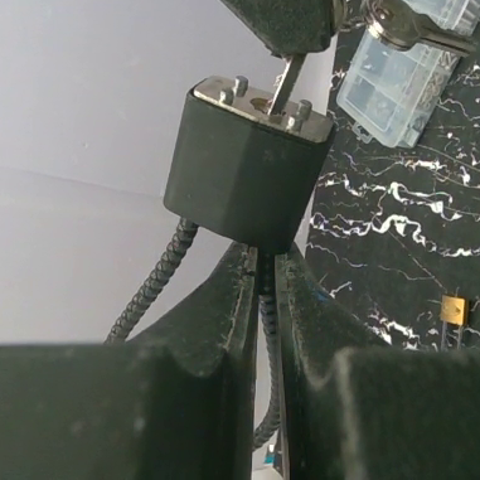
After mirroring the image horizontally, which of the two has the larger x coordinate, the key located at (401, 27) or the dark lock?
the dark lock
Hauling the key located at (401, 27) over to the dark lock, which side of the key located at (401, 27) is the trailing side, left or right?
right
